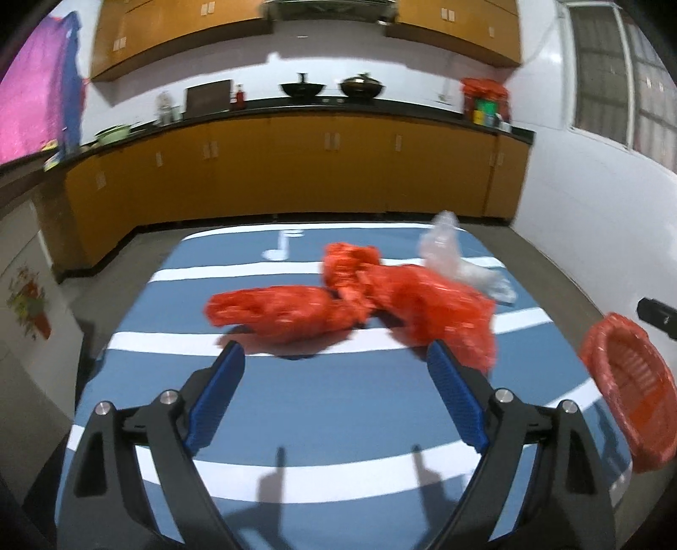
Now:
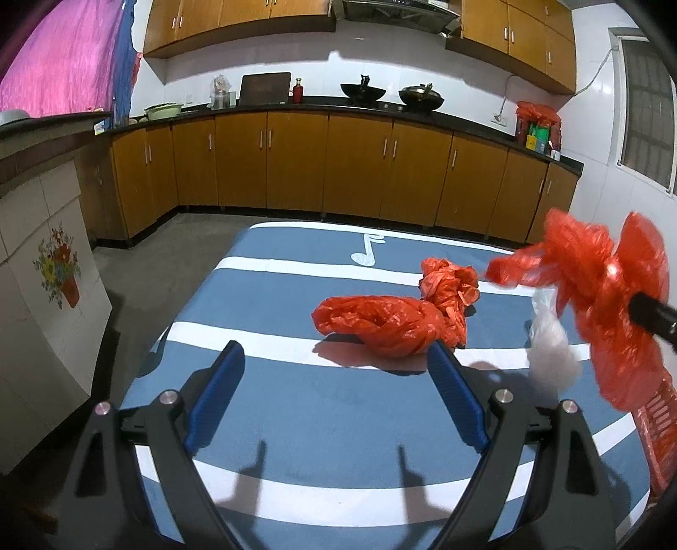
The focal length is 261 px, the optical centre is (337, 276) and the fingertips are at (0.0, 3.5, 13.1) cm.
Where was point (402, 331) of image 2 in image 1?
[277, 317]
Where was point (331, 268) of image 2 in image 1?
[243, 267]
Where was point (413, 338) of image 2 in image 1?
[290, 322]
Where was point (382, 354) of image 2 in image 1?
[270, 341]
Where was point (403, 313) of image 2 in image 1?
[278, 300]
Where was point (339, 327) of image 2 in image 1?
[226, 320]
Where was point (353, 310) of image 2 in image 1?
[235, 303]
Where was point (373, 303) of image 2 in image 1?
[250, 295]
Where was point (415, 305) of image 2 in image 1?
[299, 291]
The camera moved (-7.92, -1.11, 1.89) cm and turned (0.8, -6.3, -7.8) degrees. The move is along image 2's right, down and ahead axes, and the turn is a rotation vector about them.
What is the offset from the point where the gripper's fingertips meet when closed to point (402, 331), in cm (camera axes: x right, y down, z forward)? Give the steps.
Match in image 1: (277, 317)
Lens distortion: small
With the camera's turn undone = (277, 317) rotated by (-0.8, 6.3, 7.8) degrees = (301, 313)
Disparity in x = 301 − 402 = -101 px
Pixels from centre = 301 − 337 = -36 px
Depth = (focal length × move right − pixels from centre × move ahead) ÷ disparity = (261 × (-7.92) − (-36) × 1.89) ÷ (-101) = (-2067.12 − (-68.04)) ÷ (-101) = -1999.08 ÷ (-101) = 19.8 cm
Right of the camera ≈ 5.1 cm
Down from the camera ≈ 4.3 cm
Offset = (right, down, depth) − fingertips = (5.1, 4.3, 19.8) − (0.0, 3.5, 13.1) = (5.1, 0.8, 6.7) cm
If I closed now, would that point be between the fingertips? no
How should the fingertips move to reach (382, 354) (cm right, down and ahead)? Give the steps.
Match in image 1: (270, 341)
Lens distortion: small
With the camera's turn undone = (270, 341) rotated by (-0.8, 6.3, 7.8) degrees = (291, 336)
Disparity in x = 291 − 382 = -91 px
Pixels from centre = 291 − 337 = -46 px
Depth = (focal length × move right − pixels from centre × move ahead) ÷ disparity = (261 × (-7.92) − (-46) × 1.89) ÷ (-91) = (-2067.12 − (-86.94)) ÷ (-91) = -1980.18 ÷ (-91) = 21.8 cm
Right of the camera ≈ 4.0 cm
Down from the camera ≈ 6.8 cm
Offset = (right, down, depth) − fingertips = (4.0, 6.8, 21.8) − (0.0, 3.5, 13.1) = (4.0, 3.3, 8.7) cm
If I closed now, would that point be between the fingertips? no
